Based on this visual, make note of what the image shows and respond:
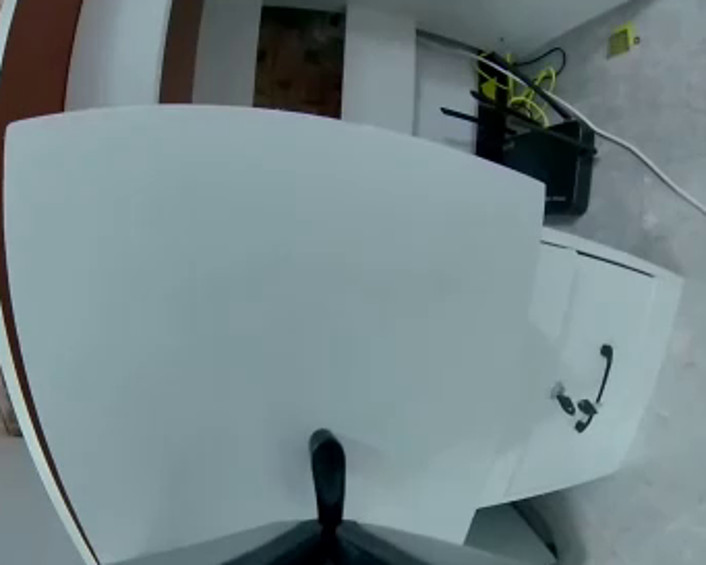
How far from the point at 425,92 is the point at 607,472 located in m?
0.920

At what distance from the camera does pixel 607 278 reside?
1.092ft

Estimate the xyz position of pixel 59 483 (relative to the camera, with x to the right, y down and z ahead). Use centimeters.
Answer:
(-22.8, 14.0, 14.7)

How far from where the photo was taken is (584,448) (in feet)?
1.230

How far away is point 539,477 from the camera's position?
14.03 inches

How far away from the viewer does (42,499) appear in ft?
1.242

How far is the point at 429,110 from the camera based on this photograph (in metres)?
0.792

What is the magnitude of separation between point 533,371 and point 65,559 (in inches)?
30.90

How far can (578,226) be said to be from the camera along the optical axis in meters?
0.621

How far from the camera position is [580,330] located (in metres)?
0.329

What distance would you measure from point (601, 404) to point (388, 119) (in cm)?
67.6

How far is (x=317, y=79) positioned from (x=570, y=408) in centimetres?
88.1

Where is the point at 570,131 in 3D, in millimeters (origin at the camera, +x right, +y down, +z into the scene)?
(433, -324, 578)

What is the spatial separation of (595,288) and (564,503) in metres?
0.514

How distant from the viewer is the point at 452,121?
2.668ft

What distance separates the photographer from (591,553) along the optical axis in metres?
0.398

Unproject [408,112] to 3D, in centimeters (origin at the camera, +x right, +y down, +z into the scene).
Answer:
(12.9, -39.2, 71.7)
